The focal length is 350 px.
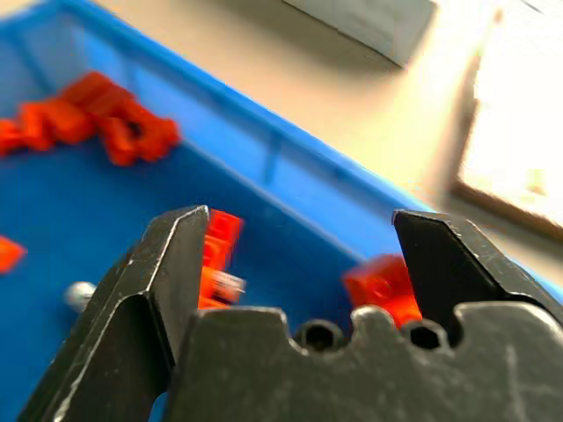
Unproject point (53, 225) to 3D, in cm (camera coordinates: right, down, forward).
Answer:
(-13.5, 0.9, 20.7)

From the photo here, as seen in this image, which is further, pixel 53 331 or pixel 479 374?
pixel 53 331

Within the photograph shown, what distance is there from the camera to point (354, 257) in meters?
0.219

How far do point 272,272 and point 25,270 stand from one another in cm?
13.9

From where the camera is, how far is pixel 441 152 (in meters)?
0.272

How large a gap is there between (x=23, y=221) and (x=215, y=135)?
0.127 meters

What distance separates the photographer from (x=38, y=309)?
0.600 feet

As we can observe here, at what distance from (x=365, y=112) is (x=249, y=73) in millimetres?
104

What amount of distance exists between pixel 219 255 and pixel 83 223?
92 mm

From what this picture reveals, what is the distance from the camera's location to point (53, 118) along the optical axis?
0.745ft

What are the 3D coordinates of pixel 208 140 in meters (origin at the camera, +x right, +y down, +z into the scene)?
(-0.046, -0.048, 0.234)

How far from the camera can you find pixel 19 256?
7.67 inches

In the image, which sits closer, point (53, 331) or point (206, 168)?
point (53, 331)

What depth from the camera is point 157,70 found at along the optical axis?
21.2 centimetres

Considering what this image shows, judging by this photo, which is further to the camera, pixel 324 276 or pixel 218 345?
pixel 324 276

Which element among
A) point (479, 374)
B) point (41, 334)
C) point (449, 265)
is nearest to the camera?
point (479, 374)

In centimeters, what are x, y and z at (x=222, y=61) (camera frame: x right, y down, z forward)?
(-4.7, -12.8, 29.8)

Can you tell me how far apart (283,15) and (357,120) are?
13.8 centimetres

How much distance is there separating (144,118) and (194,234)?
0.583 feet

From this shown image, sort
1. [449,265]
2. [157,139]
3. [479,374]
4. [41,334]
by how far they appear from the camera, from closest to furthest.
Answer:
1. [479,374]
2. [449,265]
3. [41,334]
4. [157,139]

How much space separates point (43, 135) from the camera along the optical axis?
228 mm

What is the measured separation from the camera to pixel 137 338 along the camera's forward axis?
60 mm

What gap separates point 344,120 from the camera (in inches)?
11.11
